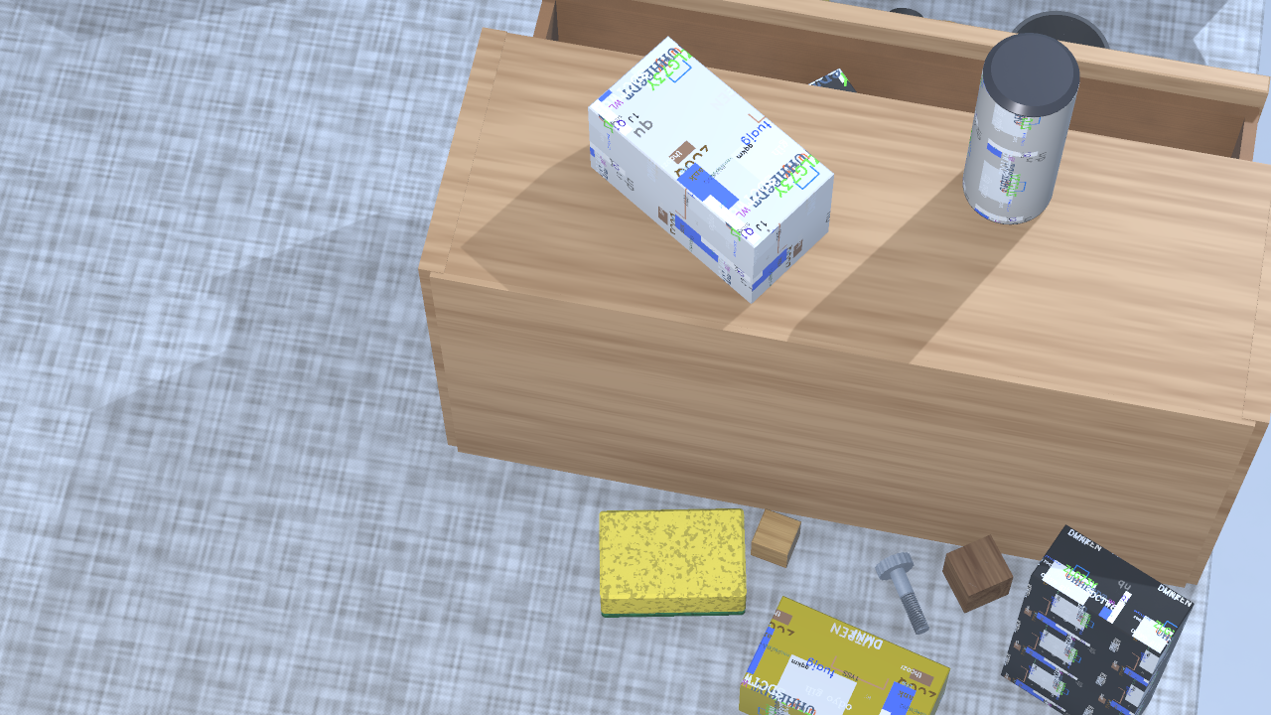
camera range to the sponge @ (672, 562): 1.88 metres
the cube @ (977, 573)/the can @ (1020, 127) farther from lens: the cube
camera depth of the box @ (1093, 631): 1.74 metres
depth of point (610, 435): 1.88 metres
